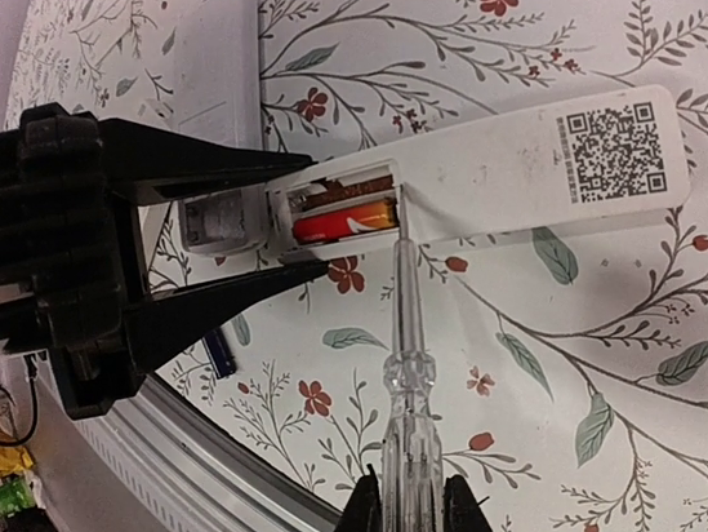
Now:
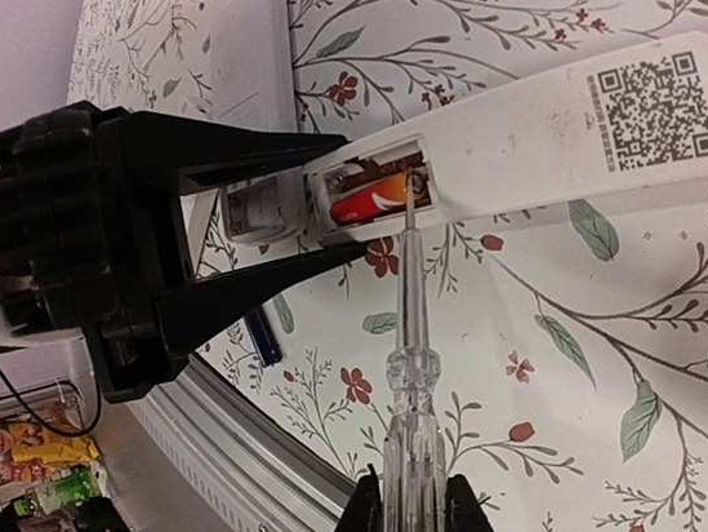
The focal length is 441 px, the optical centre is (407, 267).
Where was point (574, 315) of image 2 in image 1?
[534, 334]
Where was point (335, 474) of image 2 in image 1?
[291, 485]
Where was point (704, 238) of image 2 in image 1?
[656, 266]
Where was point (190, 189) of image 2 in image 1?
[152, 200]
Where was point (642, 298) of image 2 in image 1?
[598, 319]
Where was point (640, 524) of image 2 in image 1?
[594, 524]
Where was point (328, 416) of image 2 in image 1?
[284, 428]
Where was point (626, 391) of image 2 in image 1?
[581, 403]
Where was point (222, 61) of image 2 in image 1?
[186, 65]
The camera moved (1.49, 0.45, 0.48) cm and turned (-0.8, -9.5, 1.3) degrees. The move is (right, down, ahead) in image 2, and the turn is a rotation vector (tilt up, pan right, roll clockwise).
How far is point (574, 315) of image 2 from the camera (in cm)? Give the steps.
In image 1: (534, 334)
Lens distortion: too large to triangulate
Depth ≈ 13.5 cm
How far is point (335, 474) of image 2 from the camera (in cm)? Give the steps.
In image 1: (291, 485)
Lens distortion: too large to triangulate
Depth ≈ 21.7 cm
